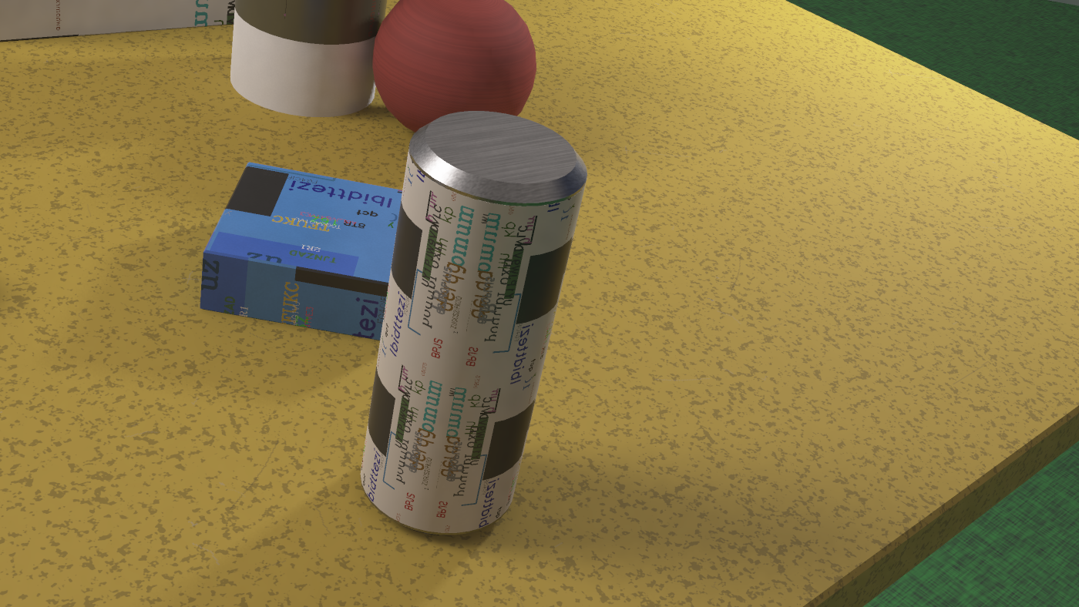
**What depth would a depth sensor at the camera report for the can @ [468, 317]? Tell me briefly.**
From the lens, the can @ [468, 317] is about 39.4 cm away.

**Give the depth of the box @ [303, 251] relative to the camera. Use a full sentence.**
The distance between the lens and the box @ [303, 251] is 52.4 cm.

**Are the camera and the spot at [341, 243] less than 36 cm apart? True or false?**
False.

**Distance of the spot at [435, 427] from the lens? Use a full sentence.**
From the look of it, the spot at [435, 427] is 41.6 cm from the camera.

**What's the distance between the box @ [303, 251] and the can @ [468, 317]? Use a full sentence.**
distance from the box @ [303, 251] to the can @ [468, 317] is roughly 15.1 cm

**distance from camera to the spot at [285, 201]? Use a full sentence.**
From the look of it, the spot at [285, 201] is 55.4 cm from the camera.

